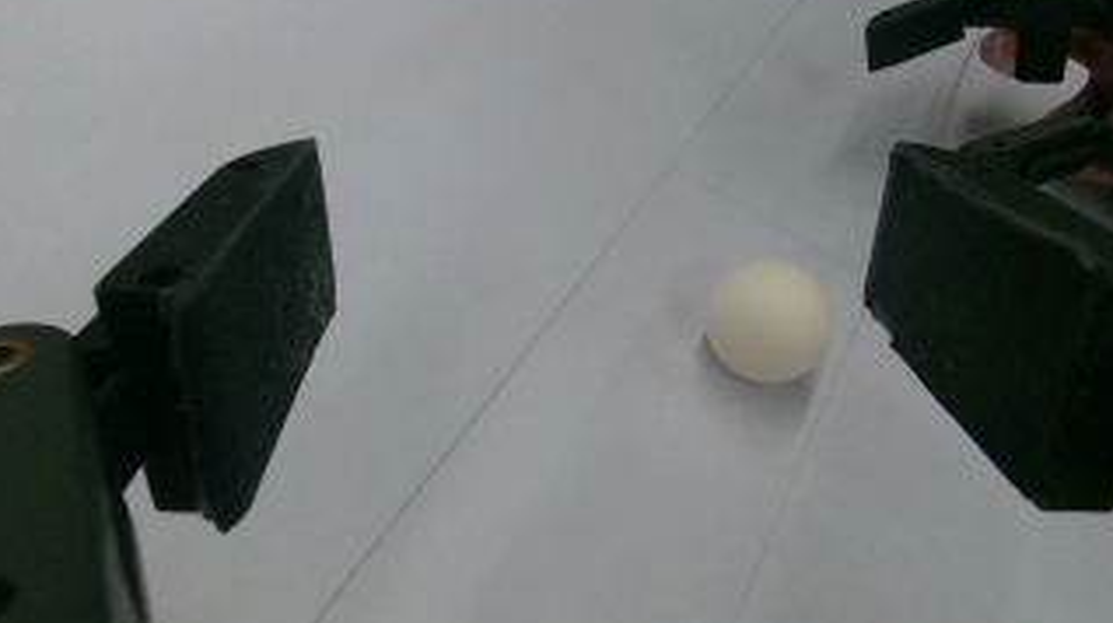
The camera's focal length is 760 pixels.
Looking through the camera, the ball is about 9.1 inches away.
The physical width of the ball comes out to 1.5 inches.
